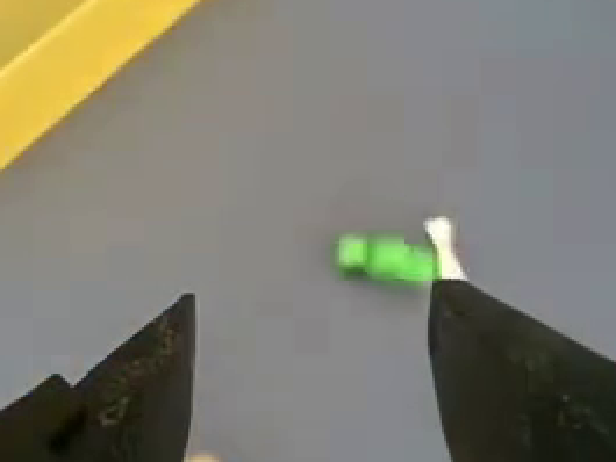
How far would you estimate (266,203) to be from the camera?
28.7cm

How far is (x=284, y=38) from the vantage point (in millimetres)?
313

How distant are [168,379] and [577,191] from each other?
27.1cm

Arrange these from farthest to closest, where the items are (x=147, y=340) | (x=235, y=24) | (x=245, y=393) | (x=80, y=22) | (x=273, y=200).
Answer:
(x=235, y=24), (x=273, y=200), (x=245, y=393), (x=80, y=22), (x=147, y=340)

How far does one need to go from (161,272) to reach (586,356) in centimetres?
20.3

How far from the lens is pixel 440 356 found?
0.10 metres

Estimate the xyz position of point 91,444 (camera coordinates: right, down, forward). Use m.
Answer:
(-0.017, 0.017, 0.060)

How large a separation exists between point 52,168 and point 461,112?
0.551ft

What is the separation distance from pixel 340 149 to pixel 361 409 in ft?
0.33

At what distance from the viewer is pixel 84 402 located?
0.07 metres

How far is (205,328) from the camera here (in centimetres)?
26.7

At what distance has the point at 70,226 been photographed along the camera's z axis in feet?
0.88

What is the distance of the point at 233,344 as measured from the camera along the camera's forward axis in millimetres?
268

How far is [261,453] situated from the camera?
10.16 inches

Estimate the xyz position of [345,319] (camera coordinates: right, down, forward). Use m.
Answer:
(0.013, 0.032, 0.280)

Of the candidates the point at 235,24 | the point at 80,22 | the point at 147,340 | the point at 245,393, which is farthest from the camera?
the point at 235,24

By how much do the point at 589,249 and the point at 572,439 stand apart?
0.838 feet

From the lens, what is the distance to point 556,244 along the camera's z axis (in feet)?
1.02

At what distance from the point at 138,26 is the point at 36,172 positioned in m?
0.07

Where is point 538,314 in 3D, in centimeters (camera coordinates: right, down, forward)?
(8.6, 3.1, 29.8)

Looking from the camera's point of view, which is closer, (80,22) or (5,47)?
(80,22)
